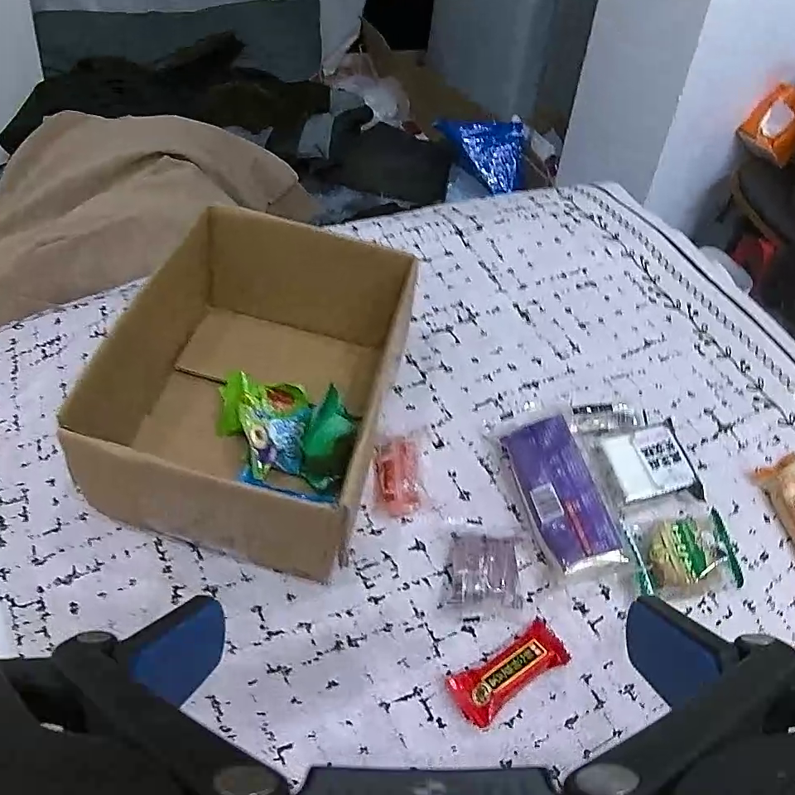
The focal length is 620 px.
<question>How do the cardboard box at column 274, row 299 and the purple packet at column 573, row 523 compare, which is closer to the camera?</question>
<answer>purple packet</answer>
